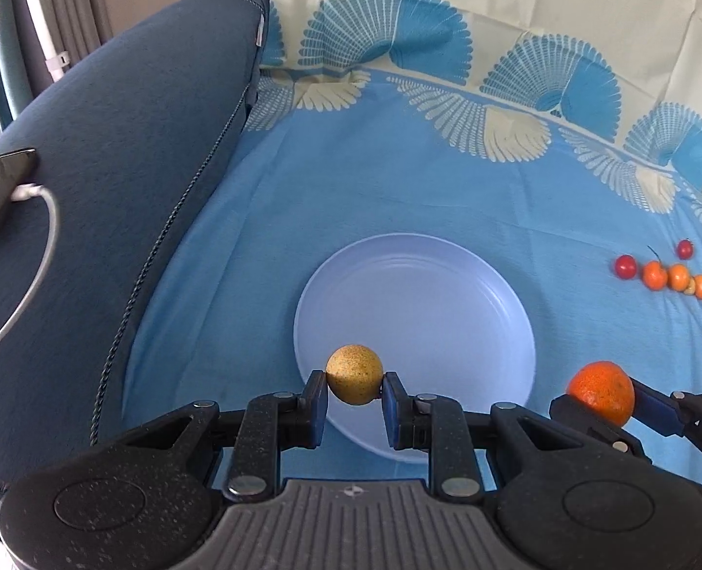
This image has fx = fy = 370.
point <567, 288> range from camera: 0.333 m.
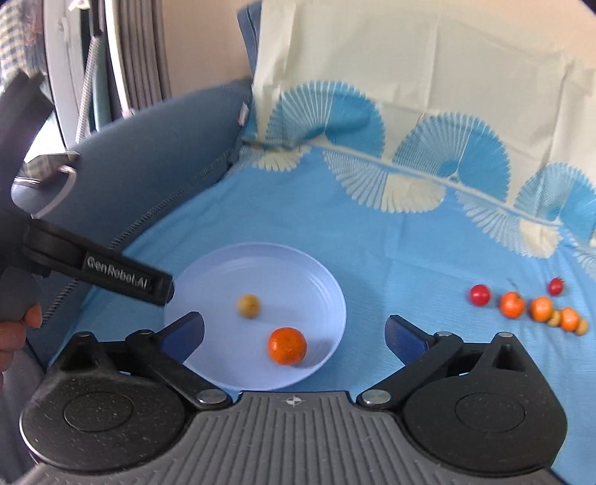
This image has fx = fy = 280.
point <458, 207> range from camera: 0.465 m.
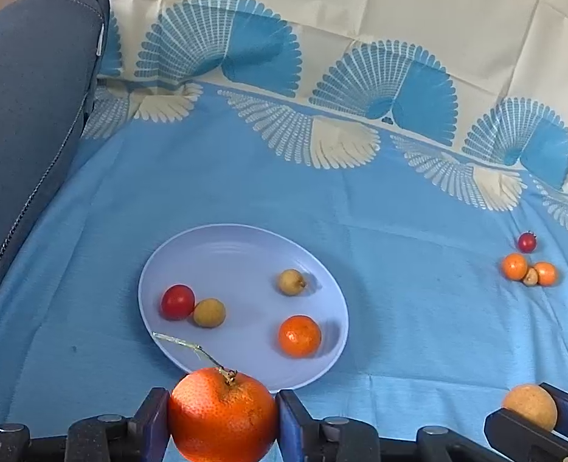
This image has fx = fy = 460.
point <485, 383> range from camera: 0.427 m.
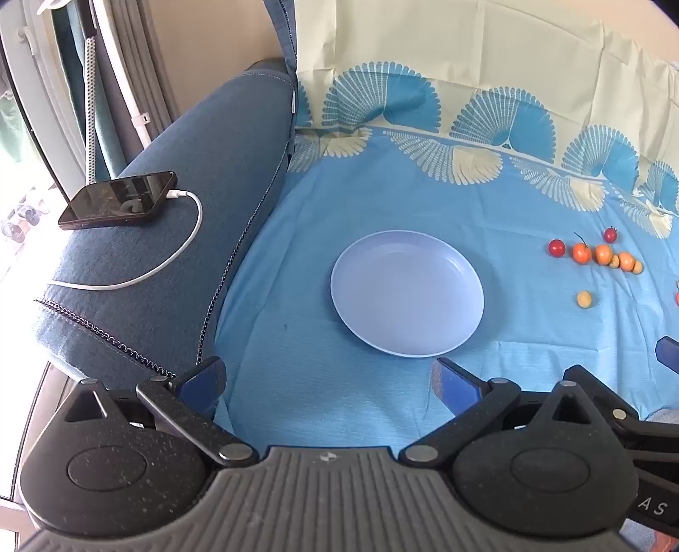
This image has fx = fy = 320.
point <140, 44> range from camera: 0.565 m.
